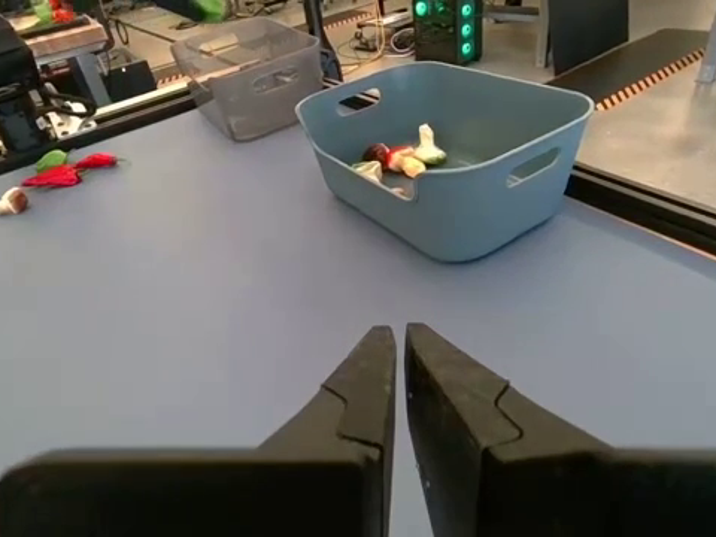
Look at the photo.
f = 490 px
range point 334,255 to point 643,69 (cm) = 378.6
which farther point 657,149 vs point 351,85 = point 657,149
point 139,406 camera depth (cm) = 27.7
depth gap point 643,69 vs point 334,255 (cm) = 294.1
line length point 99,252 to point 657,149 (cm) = 268.0
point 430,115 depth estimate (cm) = 46.7
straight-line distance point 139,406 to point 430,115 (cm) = 35.6
